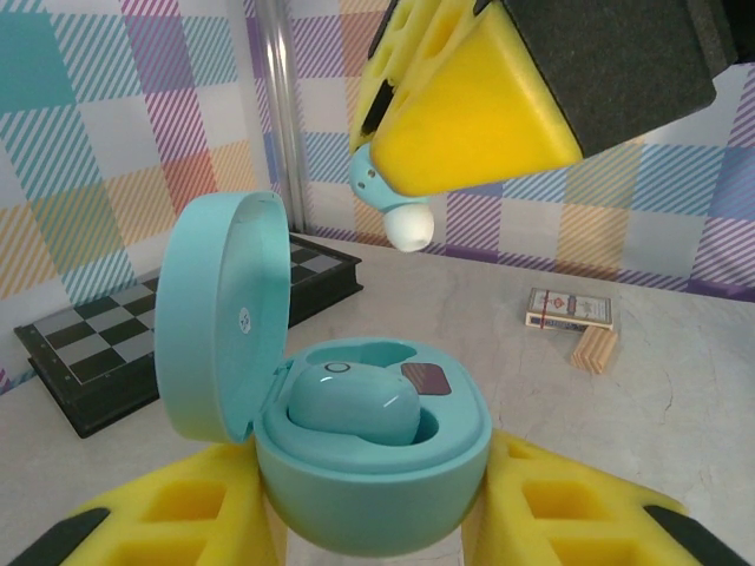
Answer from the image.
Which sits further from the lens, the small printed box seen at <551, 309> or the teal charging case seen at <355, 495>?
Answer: the small printed box
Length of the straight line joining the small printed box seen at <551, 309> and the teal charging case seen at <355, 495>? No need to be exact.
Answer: They're about 50 centimeters apart.
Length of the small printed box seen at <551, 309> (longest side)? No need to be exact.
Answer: About 9 centimeters, I think.
